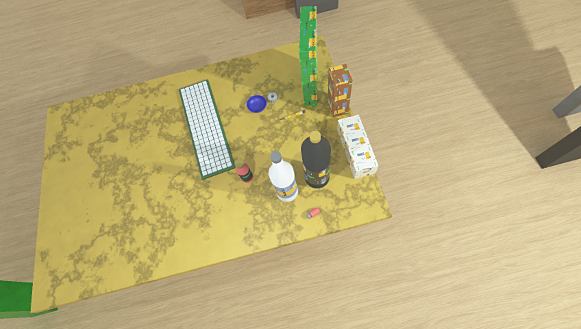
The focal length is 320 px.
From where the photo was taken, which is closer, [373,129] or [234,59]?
[234,59]

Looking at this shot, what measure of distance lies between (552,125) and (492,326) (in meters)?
1.24

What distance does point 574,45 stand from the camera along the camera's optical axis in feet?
7.04

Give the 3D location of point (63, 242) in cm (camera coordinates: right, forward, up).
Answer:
(-80.8, 114.5, -27.7)

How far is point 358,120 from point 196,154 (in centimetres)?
61.4

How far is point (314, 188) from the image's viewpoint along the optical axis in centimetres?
113.3

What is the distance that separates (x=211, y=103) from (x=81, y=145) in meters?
0.55

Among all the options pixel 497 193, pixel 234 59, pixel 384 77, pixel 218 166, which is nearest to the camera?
pixel 218 166

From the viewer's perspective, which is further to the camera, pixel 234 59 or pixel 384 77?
pixel 384 77

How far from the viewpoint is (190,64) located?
239.3cm

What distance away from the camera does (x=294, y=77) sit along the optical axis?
1.34 m

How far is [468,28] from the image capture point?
7.497ft

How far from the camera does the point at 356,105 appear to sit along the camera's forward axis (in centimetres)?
211.9

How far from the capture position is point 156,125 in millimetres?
1305

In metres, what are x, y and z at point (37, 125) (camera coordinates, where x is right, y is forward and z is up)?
(-1.813, 2.305, 0.282)

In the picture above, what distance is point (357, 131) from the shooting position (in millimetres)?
1130

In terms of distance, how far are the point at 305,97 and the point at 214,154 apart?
1.332 ft

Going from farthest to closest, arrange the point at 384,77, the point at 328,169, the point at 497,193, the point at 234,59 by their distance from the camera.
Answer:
the point at 384,77
the point at 497,193
the point at 234,59
the point at 328,169

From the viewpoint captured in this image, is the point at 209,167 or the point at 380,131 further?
the point at 380,131

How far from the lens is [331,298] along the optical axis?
1.68 metres

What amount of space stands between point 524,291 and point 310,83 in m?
1.51

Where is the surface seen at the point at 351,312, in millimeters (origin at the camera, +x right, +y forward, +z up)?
(312, 1639, -756)

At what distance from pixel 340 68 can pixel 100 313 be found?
178.5cm
